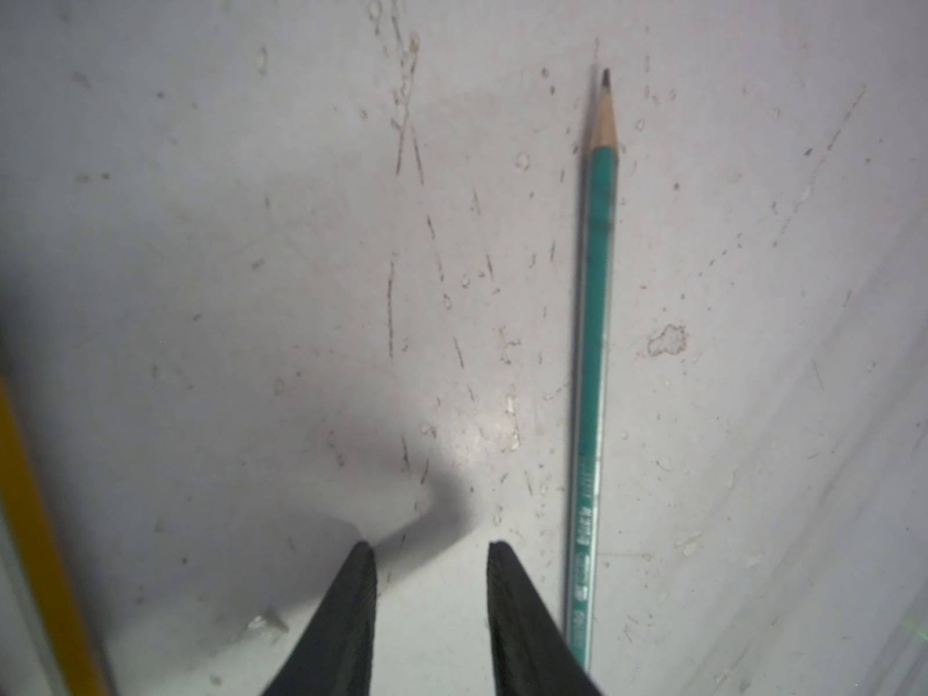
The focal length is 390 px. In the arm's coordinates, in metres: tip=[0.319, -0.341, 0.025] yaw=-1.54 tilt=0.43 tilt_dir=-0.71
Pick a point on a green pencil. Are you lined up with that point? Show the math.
Green pencil: pixel (605, 146)
Spot straight below the gripper: (429, 544)
Offset right in the picture ~ 0.045 m
Offset up in the picture ~ 0.095 m
Picture right, in the arm's axes = (cos(yaw), sin(yaw)) = (cos(-1.54), sin(-1.54)) = (0.031, -1.000)
Picture up, in the arm's axes = (-sin(yaw), cos(yaw)) = (1.000, 0.031)
Move = offset right * picture right + offset up * picture up = 0.045 * (0.031, -1.000) + 0.095 * (1.000, 0.031) = (0.096, -0.042) m
New position = tip + move = (0.319, -0.341) + (0.096, -0.042) = (0.415, -0.383) m
Length of the move = sqrt(0.096**2 + (-0.042)**2) = 0.105 m
Lined up (within 0.02 m)? 0.105 >= 0.02, so no
